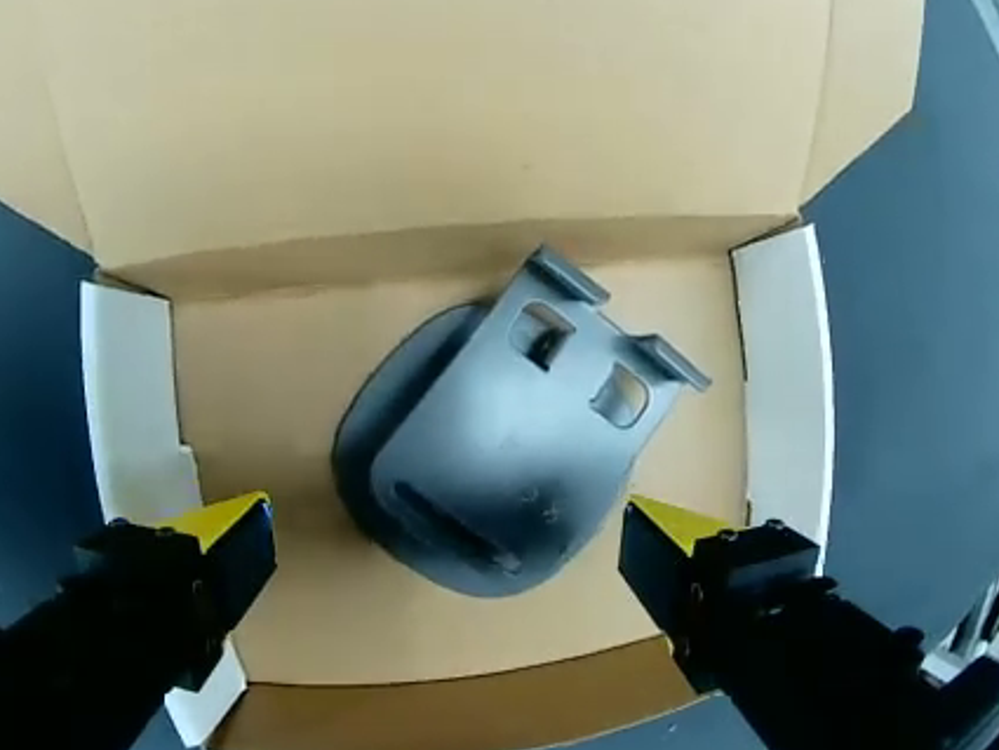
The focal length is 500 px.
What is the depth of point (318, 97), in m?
0.082
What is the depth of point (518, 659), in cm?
13.5
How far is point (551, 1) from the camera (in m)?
0.075
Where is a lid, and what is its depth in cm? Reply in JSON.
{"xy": [403, 83], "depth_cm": 8.2}
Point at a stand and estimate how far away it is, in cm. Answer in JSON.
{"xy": [494, 445], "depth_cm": 12.2}
